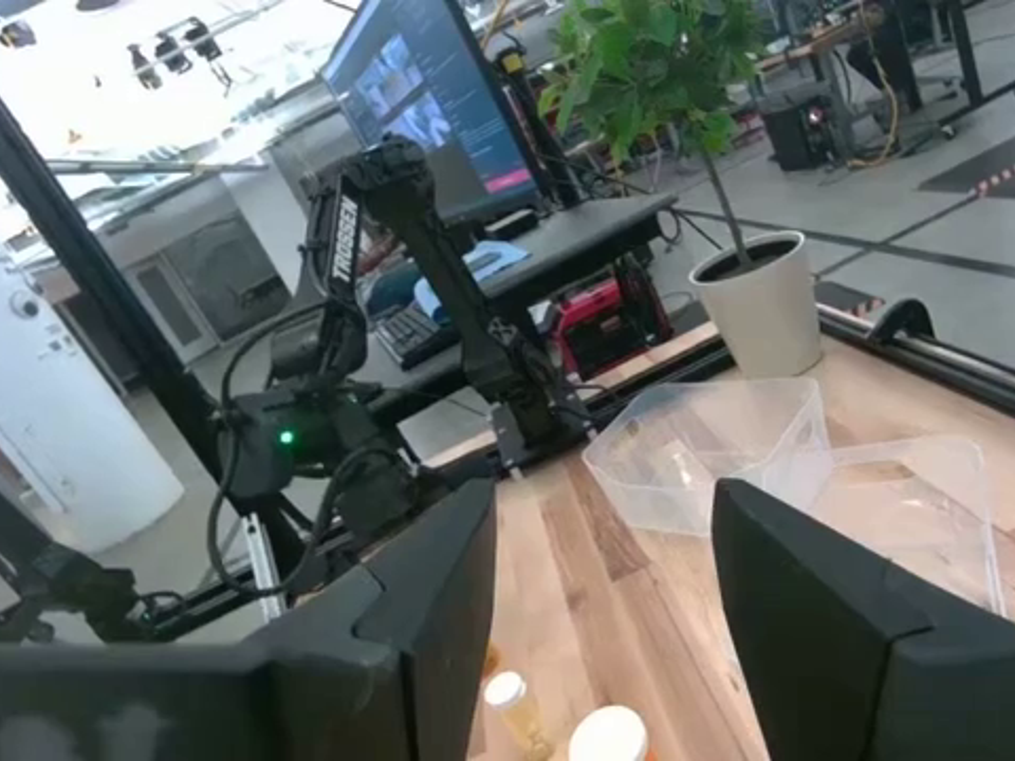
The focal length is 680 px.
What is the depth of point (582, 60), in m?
0.646
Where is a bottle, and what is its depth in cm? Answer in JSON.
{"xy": [618, 726], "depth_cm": 38.3}
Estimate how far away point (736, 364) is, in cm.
81.7
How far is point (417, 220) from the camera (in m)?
0.728
